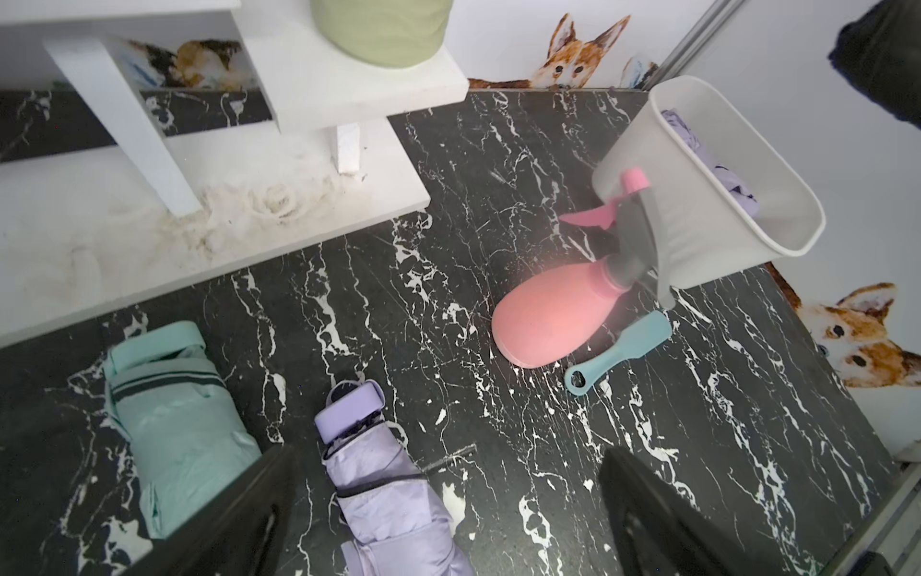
lateral correction for the mint umbrella @ <168, 413>	Left
the pink spray bottle @ <552, 309> depth value	27.5cm
the mint umbrella @ <168, 413> forward offset from fingertips along the gripper's pointing direction	9.3cm
the loose lilac umbrella @ <389, 498> vertical alignment error from the tool axis, hand camera	14.5cm down
the teal brush @ <622, 349> distance from fingertips	35.3cm
